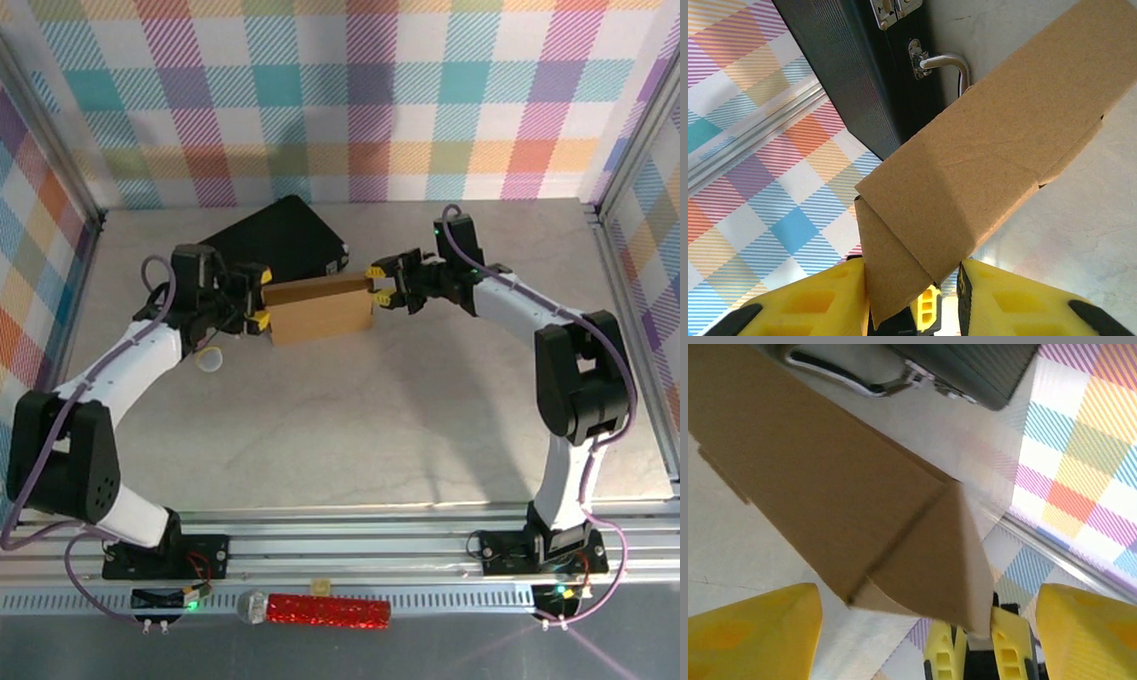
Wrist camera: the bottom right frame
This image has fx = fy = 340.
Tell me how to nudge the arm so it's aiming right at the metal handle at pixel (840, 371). That's 54 mm left and 35 mm up.
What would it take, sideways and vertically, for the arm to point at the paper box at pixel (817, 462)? You'd go 33 mm left and 29 mm up.
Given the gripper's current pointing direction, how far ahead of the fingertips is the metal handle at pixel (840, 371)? It's 152 mm.
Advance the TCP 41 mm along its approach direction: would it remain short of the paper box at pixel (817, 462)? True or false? false
